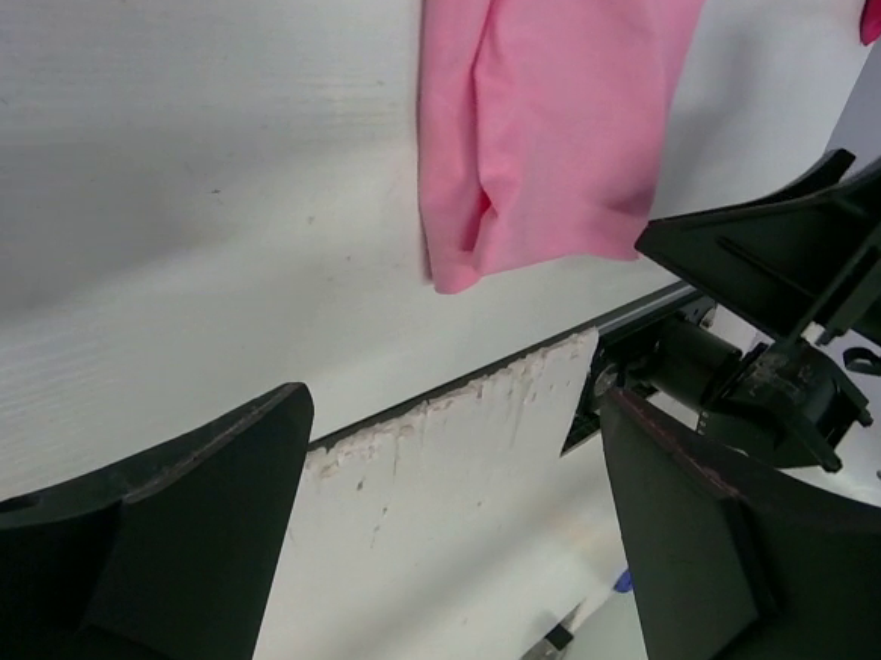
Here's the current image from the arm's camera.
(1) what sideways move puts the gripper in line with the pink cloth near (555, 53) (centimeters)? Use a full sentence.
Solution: For the fingers to line up with the pink cloth near (555, 53), the hand should shift 3.6 centimeters to the right.
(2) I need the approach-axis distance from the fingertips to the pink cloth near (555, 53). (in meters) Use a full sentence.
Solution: Projected onto the approach axis, the distance from the fingertips to the pink cloth near (555, 53) comes to 0.153 meters.
